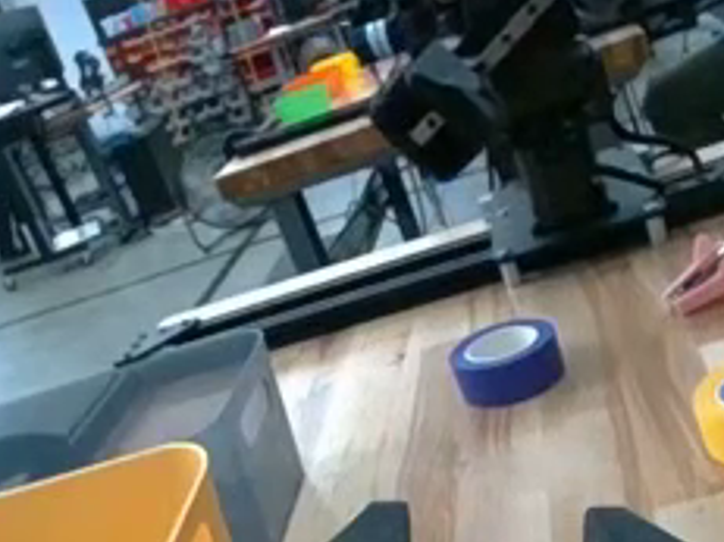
Relative to the camera, the point at (x=242, y=333) sits at a depth of 56.8 centimeters.
Judging by eye, the point at (x=380, y=424) is 60.0 centimeters from the camera.
The estimated depth of the point at (x=76, y=271) from the camera is 520.4 centimeters.
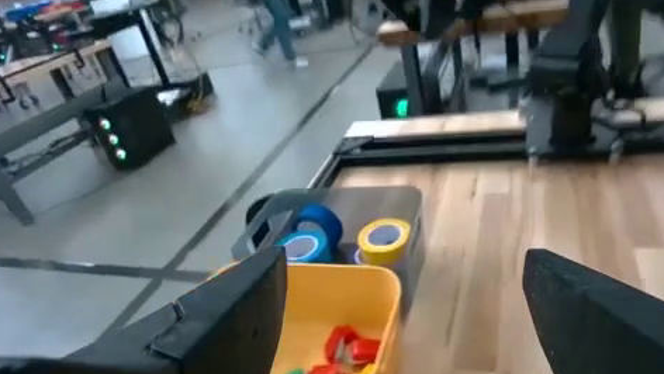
Relative to the camera, the point at (x=239, y=131) sits at a depth of 373.2 centimeters.
Judging by eye, the point at (x=169, y=16) is 492.2 centimeters from the camera.
The estimated depth of the point at (x=156, y=55) from the camera is 437.0 centimeters.
